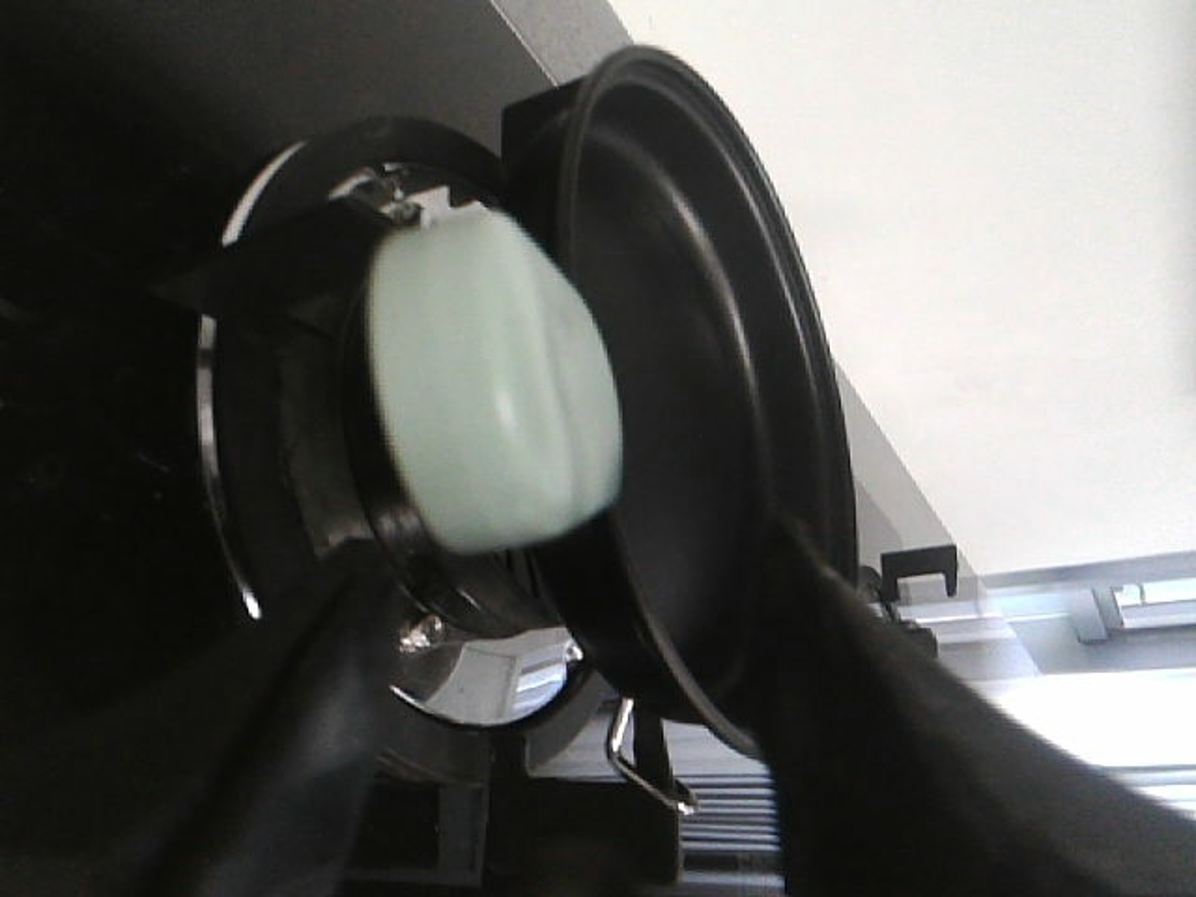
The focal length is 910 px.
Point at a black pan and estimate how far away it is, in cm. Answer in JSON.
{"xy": [641, 185], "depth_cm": 25.9}
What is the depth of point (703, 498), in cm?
27.1
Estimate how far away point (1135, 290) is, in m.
0.632
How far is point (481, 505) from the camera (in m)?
0.089
